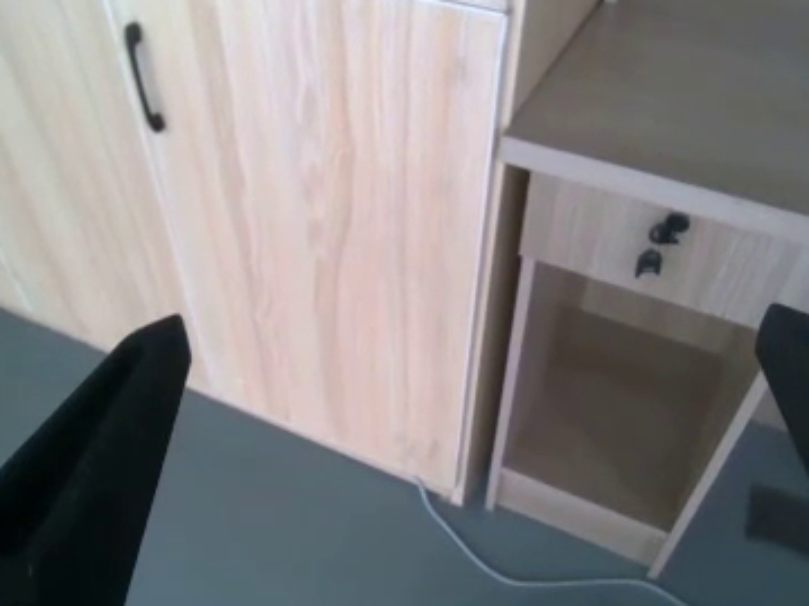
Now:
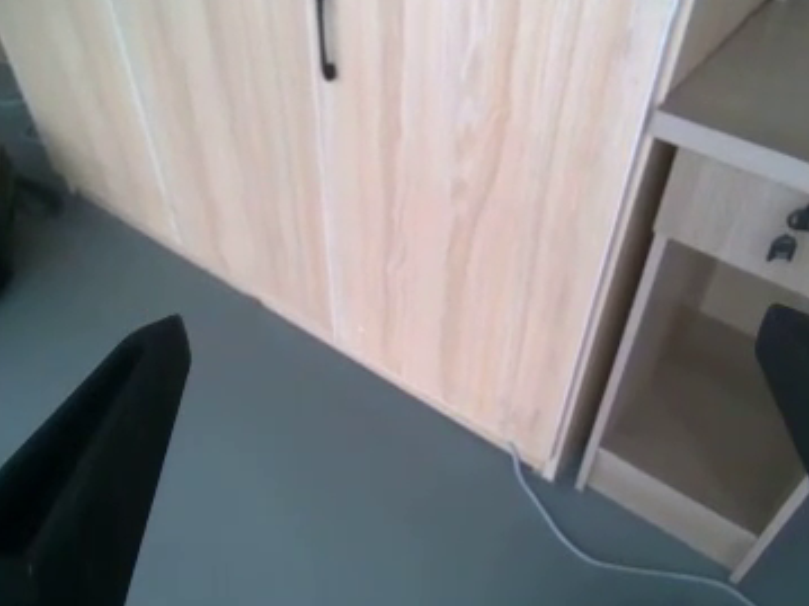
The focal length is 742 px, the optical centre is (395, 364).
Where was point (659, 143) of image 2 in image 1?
[510, 168]
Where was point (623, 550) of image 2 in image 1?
[541, 566]
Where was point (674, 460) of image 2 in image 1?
[578, 468]
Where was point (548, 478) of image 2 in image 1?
[457, 503]
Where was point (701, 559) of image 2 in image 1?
[620, 561]
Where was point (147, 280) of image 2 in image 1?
[2, 356]
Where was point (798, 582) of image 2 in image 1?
[712, 567]
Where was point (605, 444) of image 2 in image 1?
[507, 464]
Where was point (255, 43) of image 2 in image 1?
[70, 98]
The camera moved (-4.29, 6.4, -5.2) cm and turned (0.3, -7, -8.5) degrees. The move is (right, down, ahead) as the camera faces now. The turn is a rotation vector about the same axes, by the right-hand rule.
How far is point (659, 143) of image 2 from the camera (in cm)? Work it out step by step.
In image 1: (510, 168)
Lens distortion: small
Corrected for the turn = (510, 168) rotated by (-0.3, 7, 8.5) degrees = (633, 193)
Shift in y = 193 - 143 = 50 px
Pixels from centre = 193 - 364 = -171 px
Depth = (focal length · move down - pixels from centre · move ahead) / shift = (742 · 6.4 - (-171) · (-5.2)) / 50 = (4748.8 - 889.2) / 50 = 3859.6 / 50 = 77.2 cm
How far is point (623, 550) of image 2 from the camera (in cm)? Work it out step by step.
In image 1: (541, 566)
Lens distortion: small
Corrected for the turn = (541, 566) rotated by (-0.3, 7, 8.5) degrees = (605, 603)
Shift in y = 603 - 550 = 53 px
Pixels from centre = 603 - 364 = 239 px
Depth = (focal length · move down - pixels from centre · move ahead) / shift = (742 · 6.4 - 239 · (-5.2)) / 53 = (4748.8 - (-1242.8)) / 53 = 5991.6 / 53 = 113.0 cm
